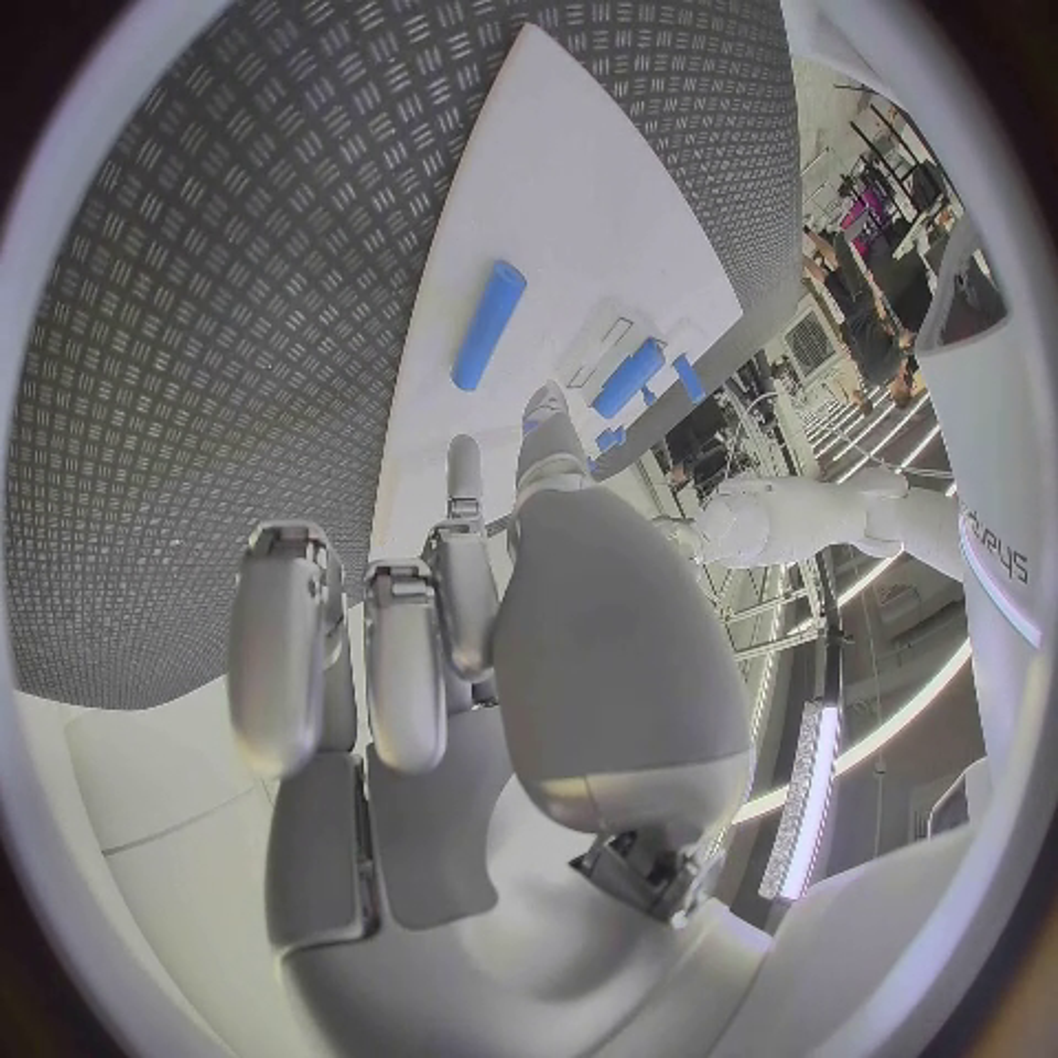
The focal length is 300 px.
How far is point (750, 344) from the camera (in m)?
0.42
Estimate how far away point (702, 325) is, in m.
0.24
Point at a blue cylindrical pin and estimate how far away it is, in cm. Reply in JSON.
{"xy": [505, 285], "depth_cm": 9.5}
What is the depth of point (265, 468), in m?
0.11
